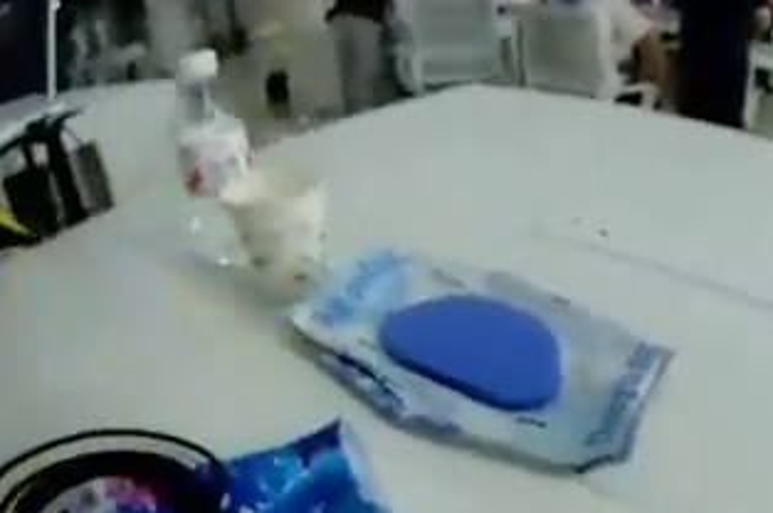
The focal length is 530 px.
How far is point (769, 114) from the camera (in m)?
2.162
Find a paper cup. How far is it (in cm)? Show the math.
Pixel: (272, 203)
Edges: (242, 245), (325, 208)
Apparent size = sqrt((325 - 242)**2 + (245 - 208)**2) = 91 px
True size ~ 6.1 cm
Depth = focal length * true size / apparent size = 530 * 6.1 / 91 = 35.5 cm
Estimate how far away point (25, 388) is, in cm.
30.8
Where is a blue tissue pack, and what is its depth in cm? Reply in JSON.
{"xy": [416, 358], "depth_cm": 28.4}
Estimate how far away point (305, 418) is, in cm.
27.0
